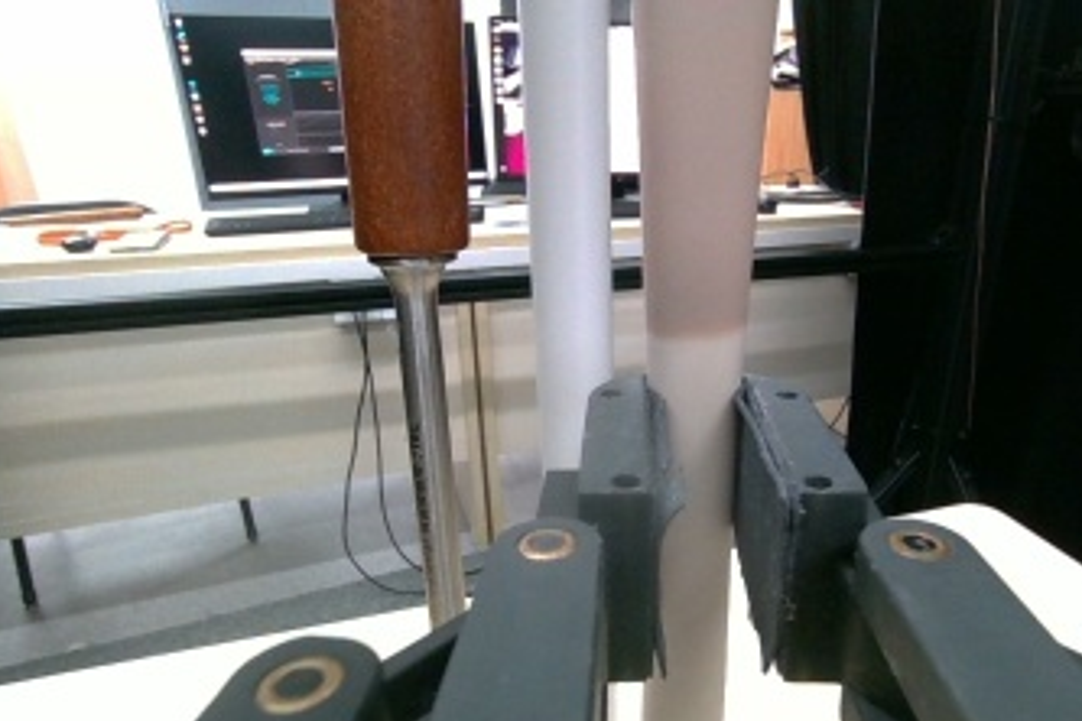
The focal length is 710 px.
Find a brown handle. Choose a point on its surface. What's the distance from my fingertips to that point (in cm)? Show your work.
Where the fingertips would meet: at (688, 436), depth ≈ 11.4 cm
Brown handle: at (401, 37), depth ≈ 9.6 cm
Ahead = object depth − fingertip depth = 9.6 − 11.4 = -1.8 cm
Right of the fingertips ≈ -4.1 cm
Down from the fingertips ≈ -5.6 cm
Straight-line distance = √(ahead² + right² + down²) = √((-1.8)² + (-4.1)² + (-5.6)²) = 7.2 cm
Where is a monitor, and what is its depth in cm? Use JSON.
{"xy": [255, 69], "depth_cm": 144.0}
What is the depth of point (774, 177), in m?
2.210
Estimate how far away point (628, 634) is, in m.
0.080
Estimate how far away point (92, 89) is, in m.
3.414
